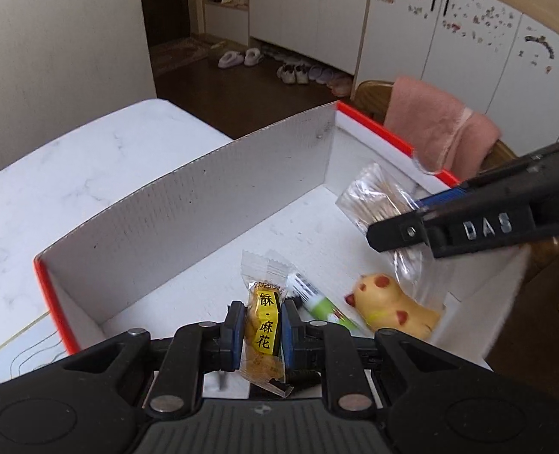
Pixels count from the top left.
Prompt: How far does the camera sit from the smooth white marble-patterned tabletop @ (50, 178)?
Response: 34.4 cm.

Prompt: How far does the camera sit from the toy @ (393, 304)?
Response: 21.9 cm.

Prompt: How far does the camera sit from the yellow snack packet @ (262, 333)?
Response: 13.7 cm.

Prompt: How far does the camera sit from the surface at (242, 100)?
Response: 186.2 cm.

